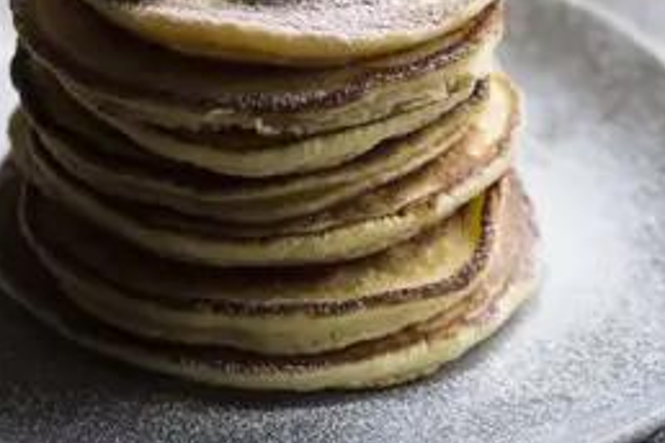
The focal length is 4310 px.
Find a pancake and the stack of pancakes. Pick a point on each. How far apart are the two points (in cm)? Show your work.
Pancake: at (269, 367), depth ≈ 69.1 cm
Stack of pancakes: at (264, 148), depth ≈ 68.1 cm
Gap across the image ≈ 3.6 cm
Depth gap = 69.1 − 68.1 = 1.0 cm
Total distance = √(gap across the image² + depth gap²) = √(3.6² + 1.0²) = 3.7 cm
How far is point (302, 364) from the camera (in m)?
0.691
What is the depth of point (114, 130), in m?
0.695
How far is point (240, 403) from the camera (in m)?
0.688
